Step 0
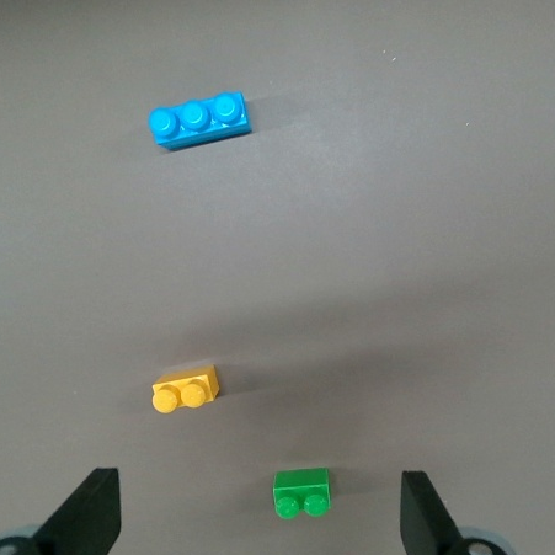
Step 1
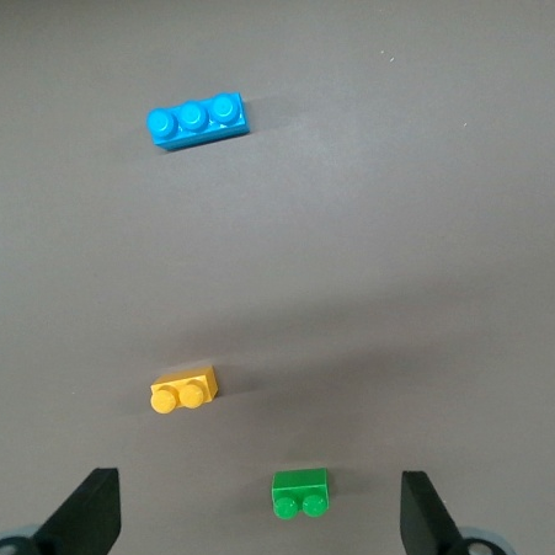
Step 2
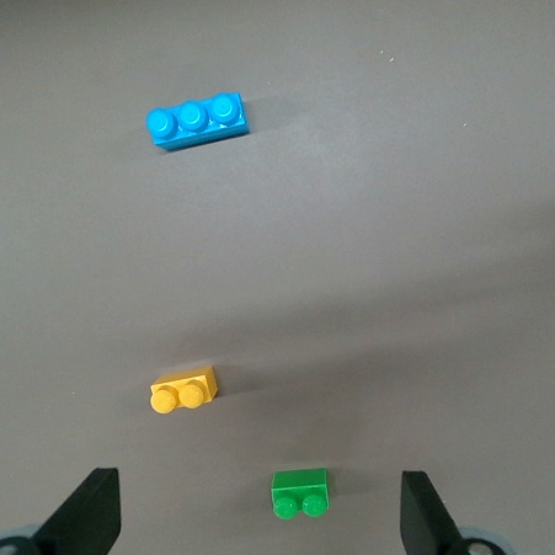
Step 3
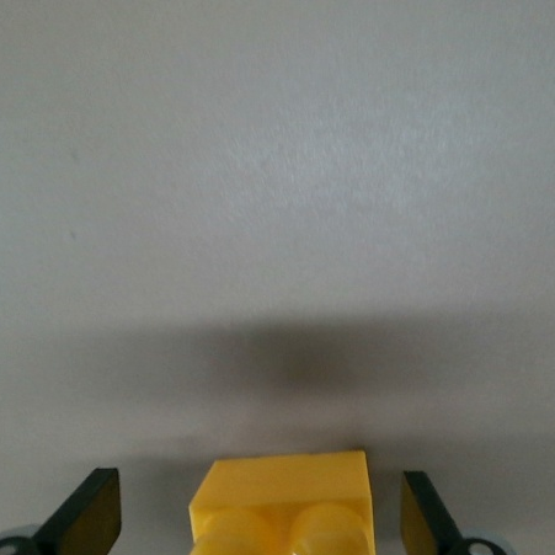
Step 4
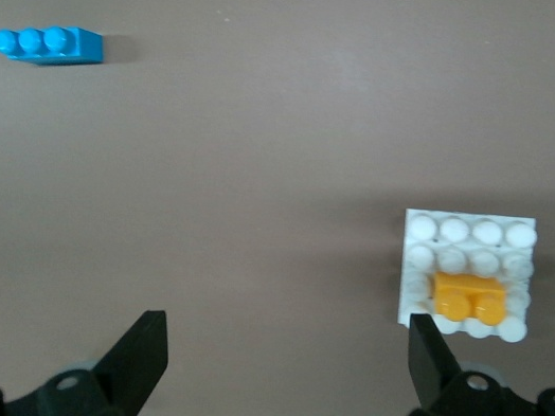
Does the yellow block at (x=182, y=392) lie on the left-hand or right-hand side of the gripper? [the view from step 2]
left
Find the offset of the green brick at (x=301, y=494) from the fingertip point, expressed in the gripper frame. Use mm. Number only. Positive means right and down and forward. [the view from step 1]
(20, 186, 353)
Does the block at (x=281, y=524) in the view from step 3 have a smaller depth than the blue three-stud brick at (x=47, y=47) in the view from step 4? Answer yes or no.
yes
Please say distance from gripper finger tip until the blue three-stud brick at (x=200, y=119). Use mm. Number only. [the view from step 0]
386
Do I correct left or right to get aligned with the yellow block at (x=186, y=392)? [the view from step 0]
left
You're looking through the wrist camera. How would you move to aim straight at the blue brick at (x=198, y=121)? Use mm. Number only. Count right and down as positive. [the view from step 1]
(-81, -209)
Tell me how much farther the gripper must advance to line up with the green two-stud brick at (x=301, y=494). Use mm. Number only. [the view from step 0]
353
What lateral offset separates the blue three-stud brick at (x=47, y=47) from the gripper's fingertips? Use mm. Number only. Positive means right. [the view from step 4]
-283
